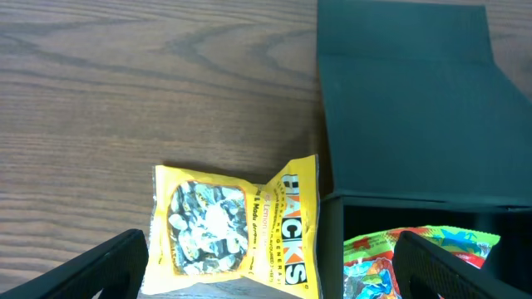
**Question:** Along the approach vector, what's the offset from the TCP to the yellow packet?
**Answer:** 10.4 centimeters.

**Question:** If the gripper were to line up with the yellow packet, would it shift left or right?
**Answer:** Left.

